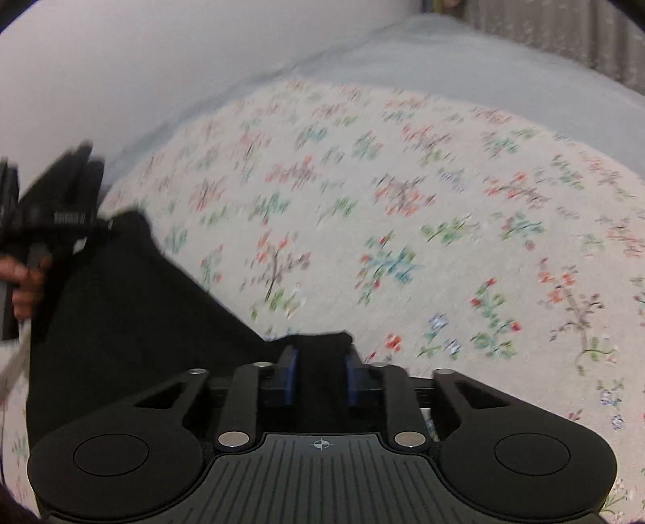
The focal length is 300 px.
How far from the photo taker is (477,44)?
1.824 ft

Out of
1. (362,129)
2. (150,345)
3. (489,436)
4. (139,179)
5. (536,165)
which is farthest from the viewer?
(139,179)

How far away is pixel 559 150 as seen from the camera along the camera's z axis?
0.697 feet

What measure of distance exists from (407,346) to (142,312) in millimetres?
183

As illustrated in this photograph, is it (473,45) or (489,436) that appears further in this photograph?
(473,45)

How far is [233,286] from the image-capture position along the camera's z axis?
20.7cm

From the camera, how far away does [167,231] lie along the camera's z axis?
0.885 feet

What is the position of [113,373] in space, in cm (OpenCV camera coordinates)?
(-13.2, 5.9, 14.7)

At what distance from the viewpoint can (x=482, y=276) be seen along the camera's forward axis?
0.161 meters

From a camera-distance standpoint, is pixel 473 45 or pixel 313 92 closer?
pixel 313 92

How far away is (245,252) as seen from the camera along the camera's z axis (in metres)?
0.225

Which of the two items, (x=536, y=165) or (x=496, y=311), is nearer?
(x=496, y=311)

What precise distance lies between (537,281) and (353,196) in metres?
0.149

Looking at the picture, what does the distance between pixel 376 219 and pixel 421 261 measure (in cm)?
5.0

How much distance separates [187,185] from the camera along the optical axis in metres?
0.320

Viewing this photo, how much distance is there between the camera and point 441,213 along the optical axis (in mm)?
197

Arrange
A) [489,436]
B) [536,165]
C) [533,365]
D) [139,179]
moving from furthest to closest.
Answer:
[139,179]
[536,165]
[533,365]
[489,436]

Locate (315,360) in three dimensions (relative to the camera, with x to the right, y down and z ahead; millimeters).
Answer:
(-4, 37, 133)

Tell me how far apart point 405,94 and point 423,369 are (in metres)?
0.374

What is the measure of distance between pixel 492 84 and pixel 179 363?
54.4 centimetres

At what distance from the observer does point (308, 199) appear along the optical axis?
0.242 m

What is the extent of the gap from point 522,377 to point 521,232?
0.101 metres

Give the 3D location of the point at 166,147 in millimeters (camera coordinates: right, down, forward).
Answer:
(-275, -231, 434)
